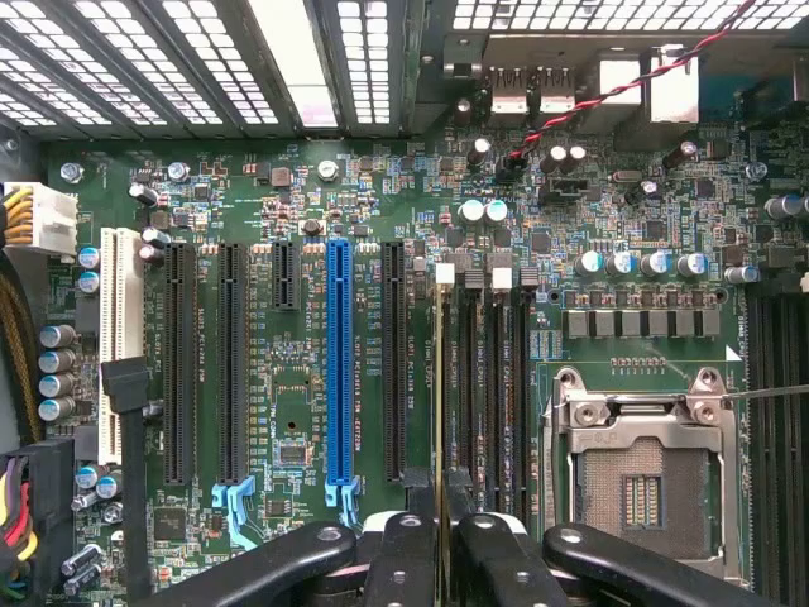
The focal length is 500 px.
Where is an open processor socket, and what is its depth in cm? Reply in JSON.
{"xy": [645, 481], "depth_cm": 19.1}
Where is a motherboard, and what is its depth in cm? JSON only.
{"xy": [292, 419], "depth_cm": 19.3}
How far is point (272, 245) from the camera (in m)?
0.188
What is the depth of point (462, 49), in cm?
16.7
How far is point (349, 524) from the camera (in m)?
0.187
